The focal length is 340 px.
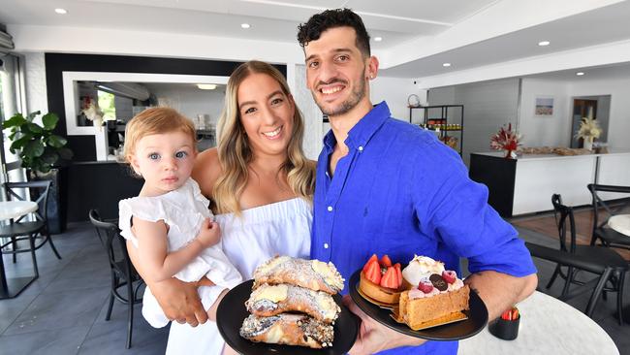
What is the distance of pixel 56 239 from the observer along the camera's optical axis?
17.4 ft

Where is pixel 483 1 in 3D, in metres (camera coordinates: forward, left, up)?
(4.43, -2.16, 2.26)

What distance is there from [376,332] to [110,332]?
2.94 meters

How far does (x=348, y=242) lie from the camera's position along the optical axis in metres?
1.12

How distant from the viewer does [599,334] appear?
1488 mm

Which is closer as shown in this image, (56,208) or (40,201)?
(40,201)

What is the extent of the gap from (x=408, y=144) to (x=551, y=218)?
6603mm

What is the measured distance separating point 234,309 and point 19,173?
6640mm

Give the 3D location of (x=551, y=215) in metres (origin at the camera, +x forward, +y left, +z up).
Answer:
(6.41, -4.41, -0.71)

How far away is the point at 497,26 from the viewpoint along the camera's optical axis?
4668 millimetres

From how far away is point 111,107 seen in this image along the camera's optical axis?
21.0 ft

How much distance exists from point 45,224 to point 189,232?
4.07 m

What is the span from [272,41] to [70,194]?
15.0 feet

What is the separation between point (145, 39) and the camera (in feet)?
19.1

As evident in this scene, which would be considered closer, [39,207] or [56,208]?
[39,207]

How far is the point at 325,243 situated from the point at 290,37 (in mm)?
5821

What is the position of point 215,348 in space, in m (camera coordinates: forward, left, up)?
(1.32, 0.38, -0.66)

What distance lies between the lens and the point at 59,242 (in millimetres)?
5121

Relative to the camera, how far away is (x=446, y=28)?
5512 mm

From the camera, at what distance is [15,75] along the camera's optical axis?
559cm

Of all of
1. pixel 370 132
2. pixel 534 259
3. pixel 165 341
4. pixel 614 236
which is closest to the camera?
pixel 370 132

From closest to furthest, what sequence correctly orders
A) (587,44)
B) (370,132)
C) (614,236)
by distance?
(370,132)
(614,236)
(587,44)
